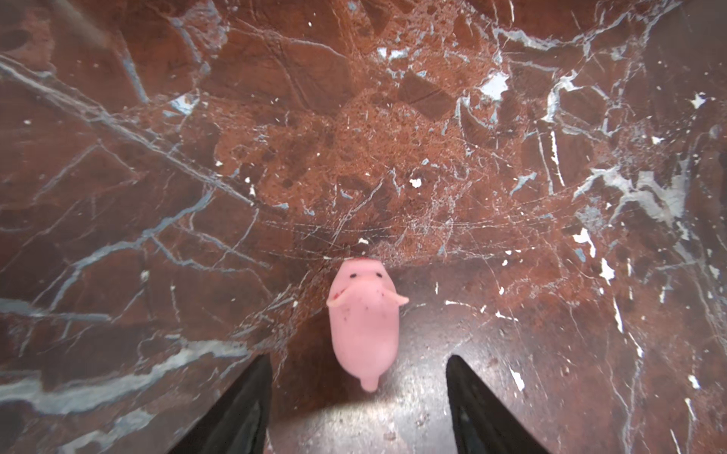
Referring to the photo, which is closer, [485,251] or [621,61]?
[485,251]

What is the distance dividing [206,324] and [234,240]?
38mm

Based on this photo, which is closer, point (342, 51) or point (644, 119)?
point (342, 51)

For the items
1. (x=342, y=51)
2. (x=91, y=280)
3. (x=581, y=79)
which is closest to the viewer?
(x=91, y=280)

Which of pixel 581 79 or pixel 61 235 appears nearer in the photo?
pixel 61 235

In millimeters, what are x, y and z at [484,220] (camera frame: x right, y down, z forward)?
(69, -3, 145)

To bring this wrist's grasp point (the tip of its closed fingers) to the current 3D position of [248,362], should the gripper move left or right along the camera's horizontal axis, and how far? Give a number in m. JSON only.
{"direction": "left", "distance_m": 0.052}

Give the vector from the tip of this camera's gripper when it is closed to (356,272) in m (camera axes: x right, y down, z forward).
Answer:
(-0.002, -0.032, 0.017)

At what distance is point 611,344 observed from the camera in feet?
0.488

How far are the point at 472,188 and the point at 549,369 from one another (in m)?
0.103

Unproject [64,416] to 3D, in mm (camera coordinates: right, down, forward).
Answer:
(-125, 75, 107)

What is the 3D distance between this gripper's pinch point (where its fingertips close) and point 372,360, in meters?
0.011

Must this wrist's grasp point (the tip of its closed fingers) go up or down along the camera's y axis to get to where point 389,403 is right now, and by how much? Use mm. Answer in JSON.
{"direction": "down", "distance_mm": 32}

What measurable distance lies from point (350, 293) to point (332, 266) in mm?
29

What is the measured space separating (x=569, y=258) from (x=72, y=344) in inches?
9.93

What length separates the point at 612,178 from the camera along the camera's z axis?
161 millimetres

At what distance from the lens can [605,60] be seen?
0.171m

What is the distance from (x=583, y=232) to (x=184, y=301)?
221 mm

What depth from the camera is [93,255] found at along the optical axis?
11.5 cm

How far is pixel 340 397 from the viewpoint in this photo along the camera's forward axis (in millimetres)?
123

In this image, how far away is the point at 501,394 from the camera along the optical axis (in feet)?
0.445

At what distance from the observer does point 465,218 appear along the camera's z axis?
5.65 inches

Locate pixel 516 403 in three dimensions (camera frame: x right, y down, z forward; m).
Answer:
(0.083, 0.089, 0.136)

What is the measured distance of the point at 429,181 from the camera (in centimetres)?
14.2

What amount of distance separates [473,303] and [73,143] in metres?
0.209

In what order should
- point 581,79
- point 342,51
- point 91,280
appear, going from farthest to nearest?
point 581,79 > point 342,51 > point 91,280

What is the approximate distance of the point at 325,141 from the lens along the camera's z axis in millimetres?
136
